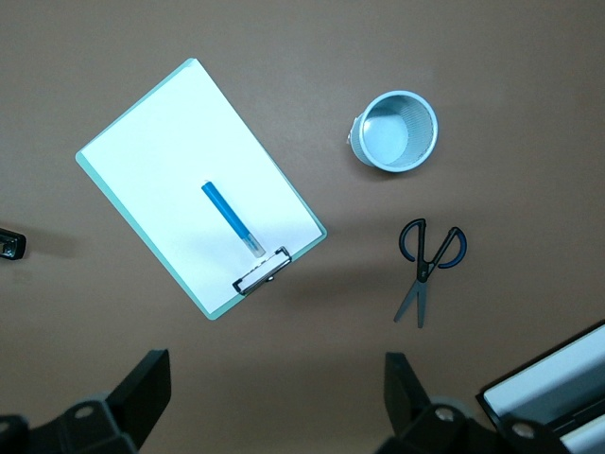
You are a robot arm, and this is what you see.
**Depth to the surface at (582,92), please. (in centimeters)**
Maybe 49.6cm.

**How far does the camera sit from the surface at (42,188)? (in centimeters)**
It's about 52.3cm away.

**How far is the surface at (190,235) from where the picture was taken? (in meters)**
0.529m.

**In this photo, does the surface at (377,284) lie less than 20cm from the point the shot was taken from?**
Nope

